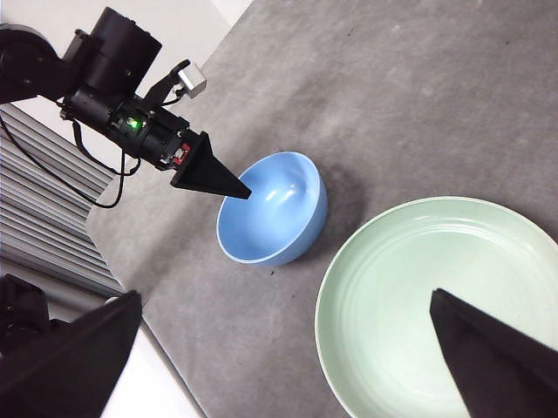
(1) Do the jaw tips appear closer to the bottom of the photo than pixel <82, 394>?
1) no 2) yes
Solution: 1
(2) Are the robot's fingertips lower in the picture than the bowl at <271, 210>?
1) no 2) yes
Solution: 2
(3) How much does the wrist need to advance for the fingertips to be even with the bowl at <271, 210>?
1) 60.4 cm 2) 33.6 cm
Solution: 2
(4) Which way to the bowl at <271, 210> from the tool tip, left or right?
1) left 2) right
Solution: 1
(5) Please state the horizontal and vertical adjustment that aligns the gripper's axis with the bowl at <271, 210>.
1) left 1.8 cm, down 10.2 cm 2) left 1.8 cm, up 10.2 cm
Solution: 1
